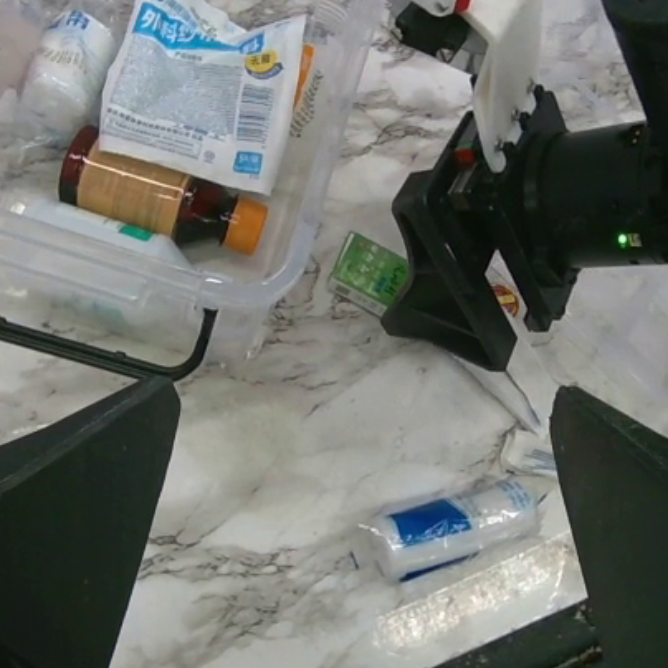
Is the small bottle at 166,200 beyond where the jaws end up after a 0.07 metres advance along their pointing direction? Yes
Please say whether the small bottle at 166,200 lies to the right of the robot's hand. No
